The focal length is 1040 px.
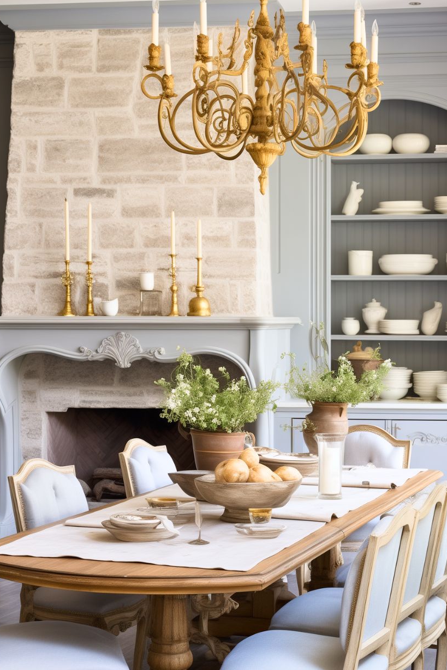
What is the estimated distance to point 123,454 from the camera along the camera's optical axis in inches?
154

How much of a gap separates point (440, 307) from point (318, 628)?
3.64 m

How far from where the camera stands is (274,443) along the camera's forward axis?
233 inches

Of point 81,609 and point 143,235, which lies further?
point 143,235

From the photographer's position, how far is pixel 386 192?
6688 millimetres

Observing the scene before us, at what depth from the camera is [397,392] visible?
20.7ft

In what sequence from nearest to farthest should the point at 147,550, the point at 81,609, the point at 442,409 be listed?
the point at 147,550, the point at 81,609, the point at 442,409

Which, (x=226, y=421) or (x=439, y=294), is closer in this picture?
(x=226, y=421)

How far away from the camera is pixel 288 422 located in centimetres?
598

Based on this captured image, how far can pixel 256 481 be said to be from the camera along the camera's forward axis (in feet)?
9.89

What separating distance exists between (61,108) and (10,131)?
18.4 inches

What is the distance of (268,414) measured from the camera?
5.63 metres

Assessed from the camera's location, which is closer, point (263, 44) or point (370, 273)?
point (263, 44)

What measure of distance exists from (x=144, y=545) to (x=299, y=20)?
451cm

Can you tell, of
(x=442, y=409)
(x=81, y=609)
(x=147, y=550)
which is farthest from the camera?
(x=442, y=409)

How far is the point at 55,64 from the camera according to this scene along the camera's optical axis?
19.7ft

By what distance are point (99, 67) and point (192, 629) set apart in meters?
3.70

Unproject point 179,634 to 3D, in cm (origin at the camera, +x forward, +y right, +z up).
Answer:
(286, -12, -83)

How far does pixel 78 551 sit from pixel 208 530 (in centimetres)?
45

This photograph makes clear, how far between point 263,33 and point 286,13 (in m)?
3.23

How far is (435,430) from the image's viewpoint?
5.87 meters

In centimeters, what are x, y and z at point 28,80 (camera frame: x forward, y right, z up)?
(603, -114, 148)

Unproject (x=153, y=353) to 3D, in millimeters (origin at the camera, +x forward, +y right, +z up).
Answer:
(5701, -388, -102)
